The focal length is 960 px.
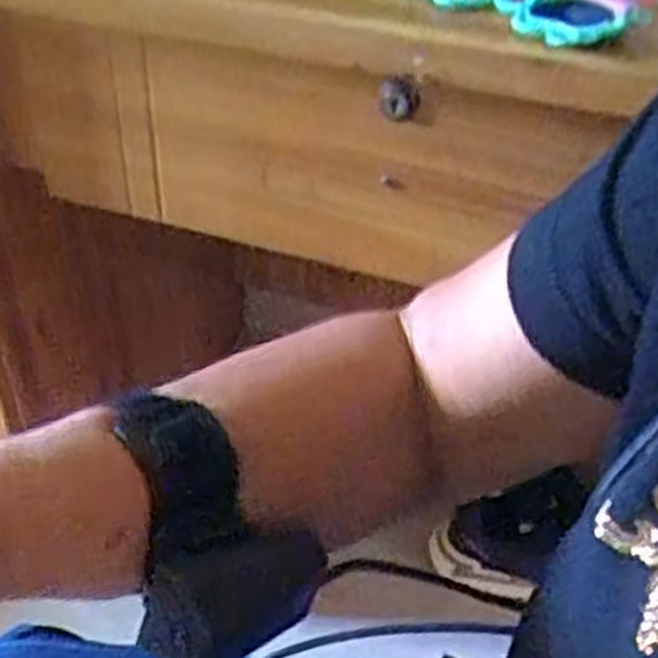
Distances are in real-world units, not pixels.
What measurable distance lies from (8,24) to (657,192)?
42.2cm

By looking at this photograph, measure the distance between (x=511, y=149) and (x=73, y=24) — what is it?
0.847 ft

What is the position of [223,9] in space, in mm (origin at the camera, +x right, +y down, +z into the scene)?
(-56, -164, 518)

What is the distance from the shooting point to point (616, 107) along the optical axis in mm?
493

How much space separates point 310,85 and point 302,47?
0.124ft

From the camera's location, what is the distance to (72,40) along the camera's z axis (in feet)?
1.89

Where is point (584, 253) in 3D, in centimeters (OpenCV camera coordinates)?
(8.1, -2.3, 32.5)

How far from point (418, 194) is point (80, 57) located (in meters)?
0.22

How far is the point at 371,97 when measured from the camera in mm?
545

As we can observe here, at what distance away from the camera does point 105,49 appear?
1.879ft

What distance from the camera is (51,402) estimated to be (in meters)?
0.86

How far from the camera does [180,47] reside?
555 mm

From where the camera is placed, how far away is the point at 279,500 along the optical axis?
341 millimetres

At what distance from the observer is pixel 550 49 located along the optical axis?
476 mm

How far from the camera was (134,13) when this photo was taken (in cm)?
54.2

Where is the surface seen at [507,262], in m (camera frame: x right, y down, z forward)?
(0.062, -0.022, 0.352)

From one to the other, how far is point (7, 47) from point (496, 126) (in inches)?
11.74
